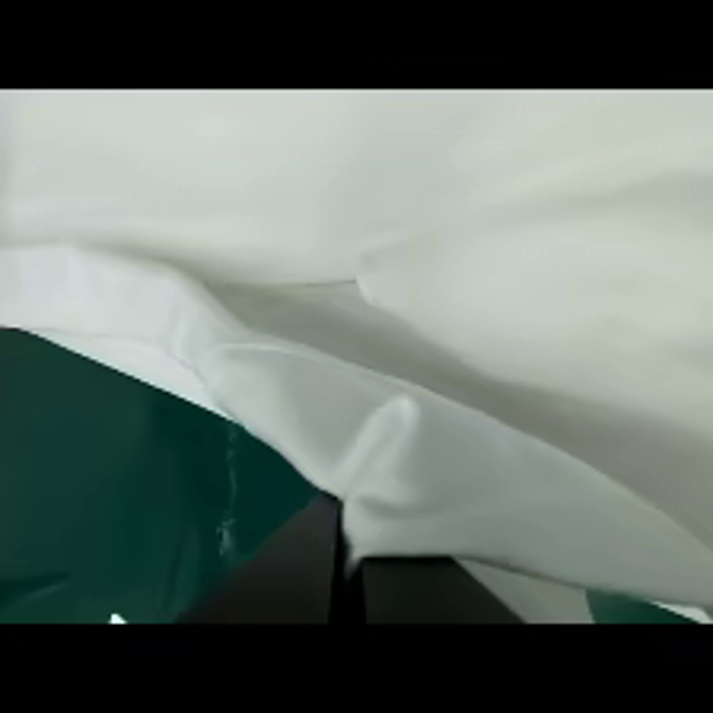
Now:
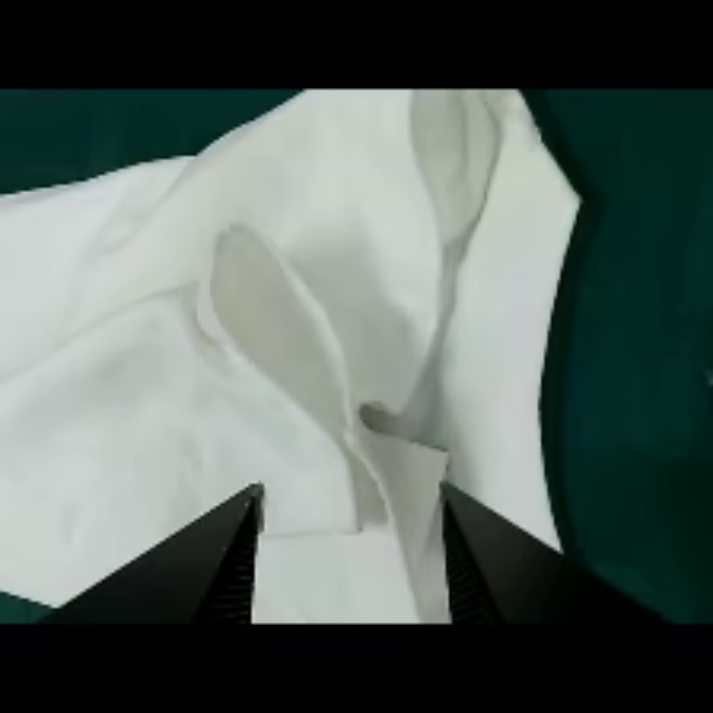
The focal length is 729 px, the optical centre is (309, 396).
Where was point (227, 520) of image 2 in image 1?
on the gripper
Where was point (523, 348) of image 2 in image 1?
out of view
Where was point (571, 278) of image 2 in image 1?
out of view
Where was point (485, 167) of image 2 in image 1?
out of view
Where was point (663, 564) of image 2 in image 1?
out of view
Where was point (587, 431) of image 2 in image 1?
out of view
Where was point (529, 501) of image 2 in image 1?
out of view
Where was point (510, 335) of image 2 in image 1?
out of view
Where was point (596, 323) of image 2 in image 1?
out of view
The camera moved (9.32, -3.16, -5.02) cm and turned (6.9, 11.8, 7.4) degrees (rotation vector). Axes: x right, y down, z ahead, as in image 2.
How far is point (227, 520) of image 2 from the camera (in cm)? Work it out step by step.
In image 1: it moves with the camera, so can't triangulate
Depth ≈ 14.5 cm
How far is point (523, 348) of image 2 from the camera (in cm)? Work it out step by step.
In image 1: out of view, so can't triangulate
Depth ≈ 27.0 cm
